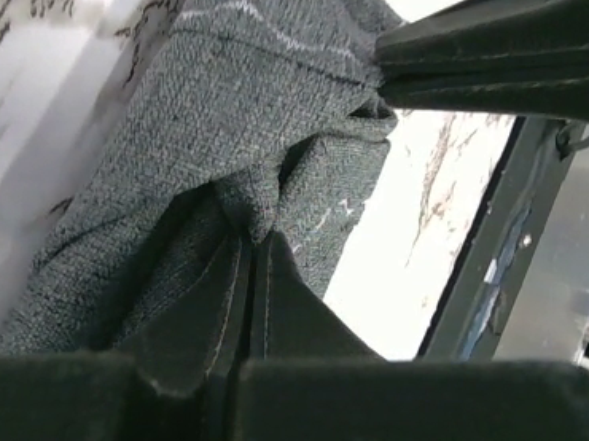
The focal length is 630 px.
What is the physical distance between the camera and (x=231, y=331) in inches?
3.41

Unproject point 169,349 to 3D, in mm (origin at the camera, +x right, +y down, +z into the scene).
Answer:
(-15, 16, 79)

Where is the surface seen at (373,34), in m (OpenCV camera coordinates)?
(0.018, -0.043, 0.141)

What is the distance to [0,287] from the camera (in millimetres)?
127

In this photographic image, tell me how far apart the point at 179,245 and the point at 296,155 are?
0.032m

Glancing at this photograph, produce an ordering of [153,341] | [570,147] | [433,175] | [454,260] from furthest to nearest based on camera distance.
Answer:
[570,147], [454,260], [433,175], [153,341]

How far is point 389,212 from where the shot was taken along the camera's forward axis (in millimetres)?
260

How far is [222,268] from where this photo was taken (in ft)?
0.372

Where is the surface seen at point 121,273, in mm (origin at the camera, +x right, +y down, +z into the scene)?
(-34, 10, 125)

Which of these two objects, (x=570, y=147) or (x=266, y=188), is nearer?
(x=266, y=188)

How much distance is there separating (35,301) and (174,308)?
0.039 metres

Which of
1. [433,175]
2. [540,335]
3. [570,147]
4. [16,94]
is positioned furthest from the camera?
[540,335]

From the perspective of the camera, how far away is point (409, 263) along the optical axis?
0.967 ft

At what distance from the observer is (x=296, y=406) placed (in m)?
0.034

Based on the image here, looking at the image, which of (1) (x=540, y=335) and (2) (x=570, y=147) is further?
(1) (x=540, y=335)

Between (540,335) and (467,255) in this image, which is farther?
(540,335)

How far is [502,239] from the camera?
0.406 m

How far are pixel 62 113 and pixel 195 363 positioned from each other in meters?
0.075

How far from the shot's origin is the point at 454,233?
332 millimetres

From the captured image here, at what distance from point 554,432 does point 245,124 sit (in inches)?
3.71

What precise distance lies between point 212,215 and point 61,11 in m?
0.052

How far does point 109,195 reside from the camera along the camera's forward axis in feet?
0.385

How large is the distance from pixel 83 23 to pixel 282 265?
0.207 feet
